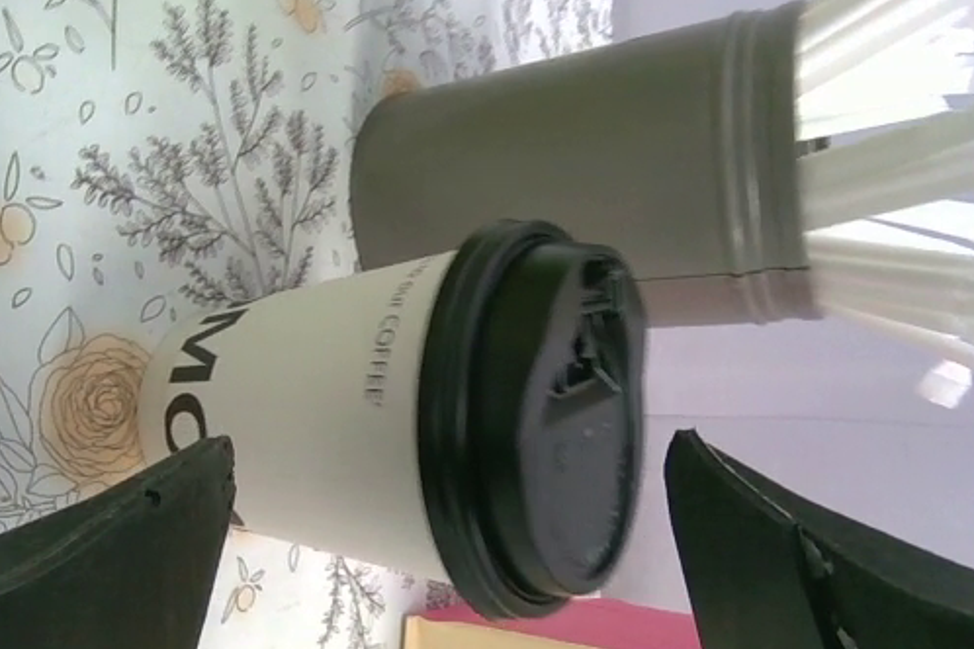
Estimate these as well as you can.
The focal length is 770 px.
Query: is the gripper's straight-ahead path more than 0.034 m wide of the black lid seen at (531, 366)?
Result: No.
Query: camera frame: the location of the cup seen at (431, 415) relative to the black lid seen at (531, 366), as left/right, up/down, forward/back distances? Report lengths in m.
Result: Left by 0.018 m / down by 0.009 m / forward by 0.001 m.
